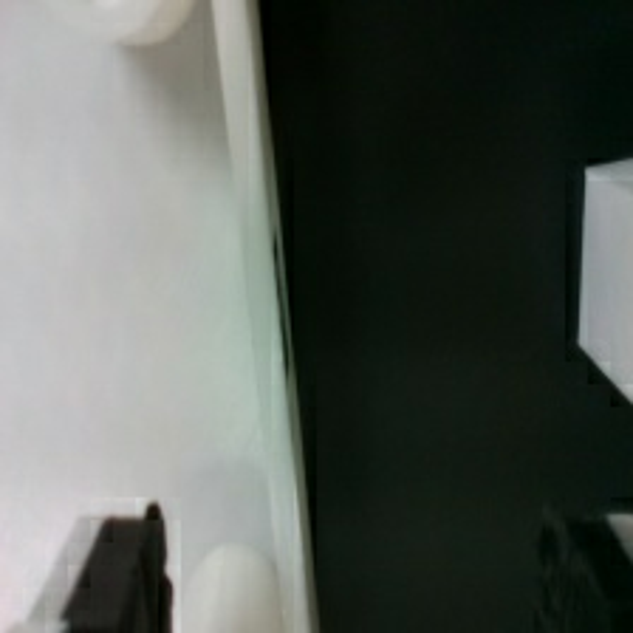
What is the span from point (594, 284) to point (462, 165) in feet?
0.141

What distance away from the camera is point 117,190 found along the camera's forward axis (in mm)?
116

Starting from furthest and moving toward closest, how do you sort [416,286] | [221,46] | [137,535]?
[416,286] > [221,46] > [137,535]

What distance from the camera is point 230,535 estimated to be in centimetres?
13.7

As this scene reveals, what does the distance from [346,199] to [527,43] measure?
53mm

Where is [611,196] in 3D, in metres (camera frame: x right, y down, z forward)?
(0.077, -0.017, 0.118)

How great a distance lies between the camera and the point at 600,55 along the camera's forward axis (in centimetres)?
12.1

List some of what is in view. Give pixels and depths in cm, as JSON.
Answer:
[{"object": "white block", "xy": [606, 261], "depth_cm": 12.2}]

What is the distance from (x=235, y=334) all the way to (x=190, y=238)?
0.019m

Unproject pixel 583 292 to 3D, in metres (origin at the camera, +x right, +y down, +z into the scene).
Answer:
(0.077, -0.003, 0.132)

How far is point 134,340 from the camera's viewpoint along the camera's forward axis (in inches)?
4.87

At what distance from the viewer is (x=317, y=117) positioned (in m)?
0.120

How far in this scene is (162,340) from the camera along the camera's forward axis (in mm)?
124

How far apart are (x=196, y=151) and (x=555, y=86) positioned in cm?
9.7

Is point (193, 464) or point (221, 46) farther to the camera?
point (193, 464)

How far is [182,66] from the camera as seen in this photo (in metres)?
0.112

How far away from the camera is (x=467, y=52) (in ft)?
0.391

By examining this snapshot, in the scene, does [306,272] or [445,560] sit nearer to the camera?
[306,272]
